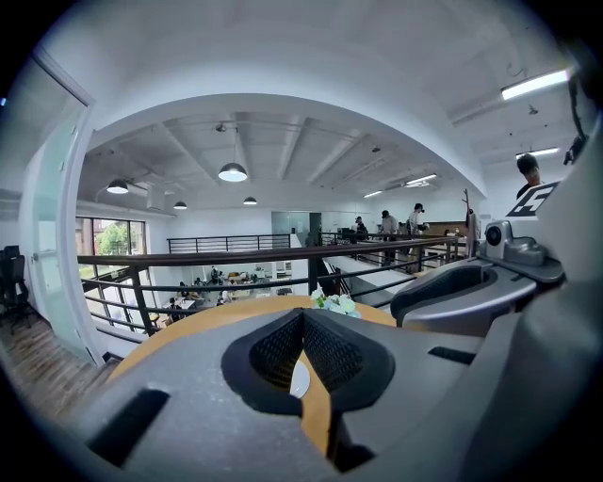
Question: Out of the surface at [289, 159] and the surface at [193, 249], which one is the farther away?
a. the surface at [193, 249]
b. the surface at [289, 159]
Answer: a

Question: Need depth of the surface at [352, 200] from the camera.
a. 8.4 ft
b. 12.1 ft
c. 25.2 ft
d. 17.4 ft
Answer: c

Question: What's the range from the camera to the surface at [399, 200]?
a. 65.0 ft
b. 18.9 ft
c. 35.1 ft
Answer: b

